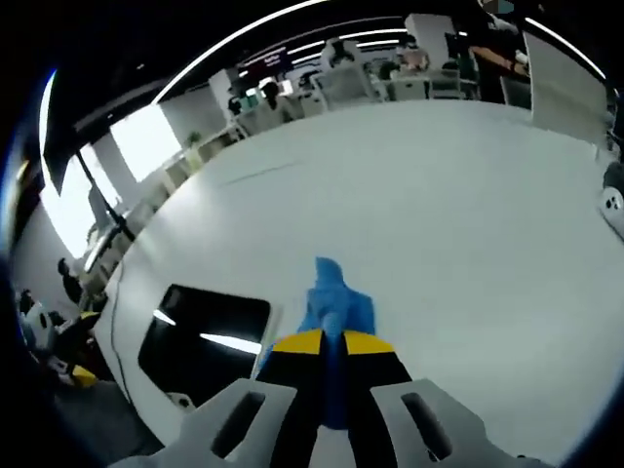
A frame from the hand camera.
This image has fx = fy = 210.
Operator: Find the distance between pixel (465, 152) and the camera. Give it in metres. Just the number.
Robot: 0.307
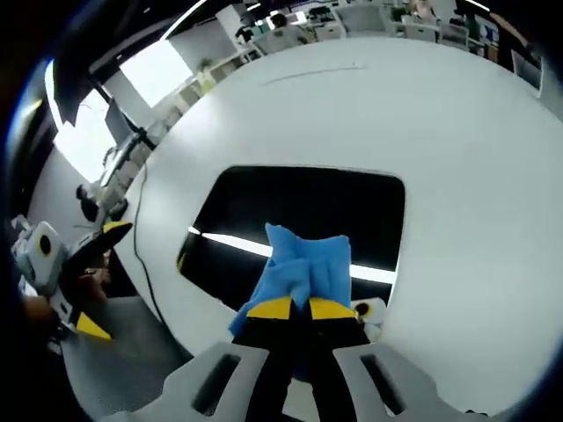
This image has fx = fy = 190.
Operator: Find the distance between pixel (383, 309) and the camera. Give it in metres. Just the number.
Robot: 0.103
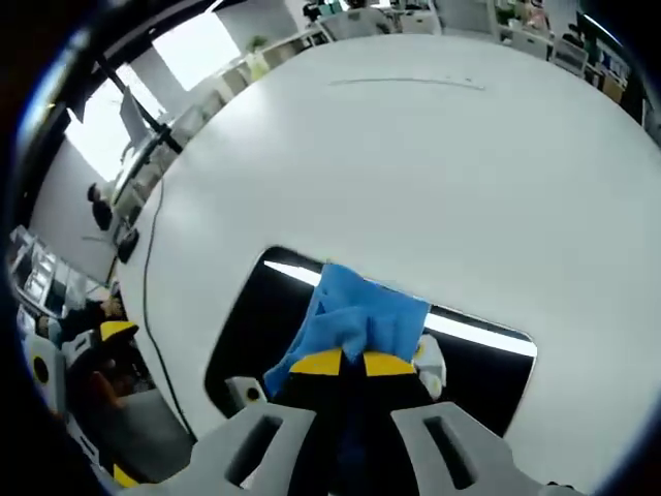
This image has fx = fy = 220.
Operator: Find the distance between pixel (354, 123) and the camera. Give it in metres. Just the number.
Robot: 0.237
